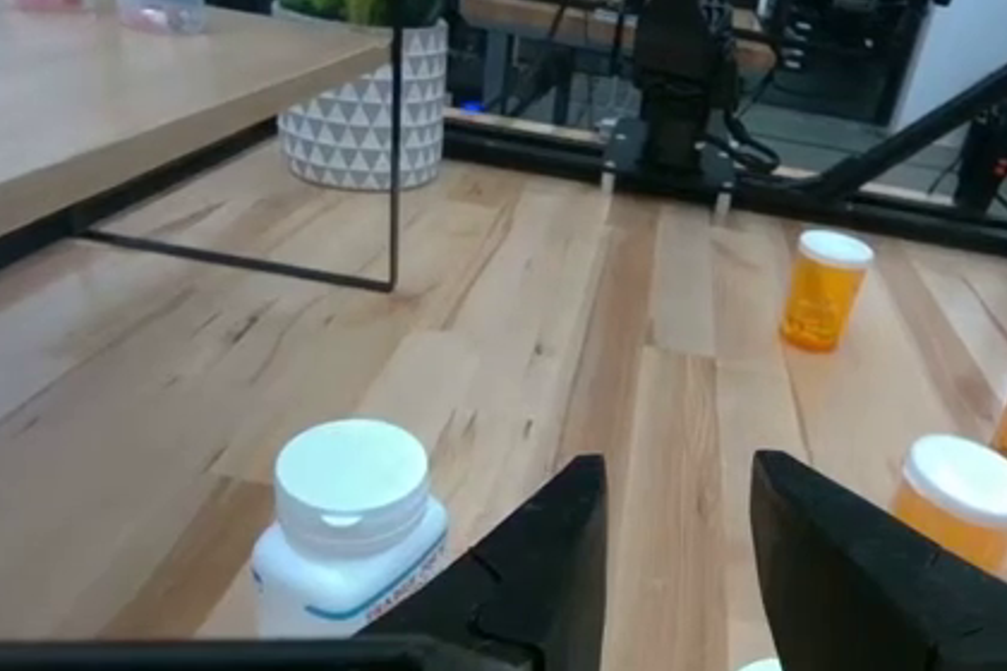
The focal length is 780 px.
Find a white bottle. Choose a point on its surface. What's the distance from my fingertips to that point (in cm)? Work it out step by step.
Where the fingertips would meet: at (678, 489), depth ~ 11.0 cm
White bottle: at (351, 545), depth ~ 19.5 cm
Ahead = object depth - fingertip depth = 19.5 - 11.0 = 8.5 cm
Right of the fingertips ~ -7.4 cm
Down from the fingertips ~ 2.9 cm
Total distance = sqrt(ahead**2 + right**2 + down**2) = sqrt(8.5**2 + (-7.4)**2 + 2.9**2) = 11.6 cm
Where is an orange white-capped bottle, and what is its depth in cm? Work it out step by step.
Pixel: (830, 269)
Opposite edges: (814, 348), (839, 233)
Apparent size = sqrt((839 - 814)**2 + (348 - 233)**2) = 118 px
Physical size ~ 7.3 cm
Distance from the camera = focal length * physical size / apparent size = 780 * 7.3 / 118 = 48.3 cm
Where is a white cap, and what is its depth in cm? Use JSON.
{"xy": [965, 478], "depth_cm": 27.2}
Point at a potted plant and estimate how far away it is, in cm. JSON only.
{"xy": [336, 128], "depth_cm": 58.9}
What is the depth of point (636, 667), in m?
0.27
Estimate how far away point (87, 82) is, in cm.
25.6
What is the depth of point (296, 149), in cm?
60.8
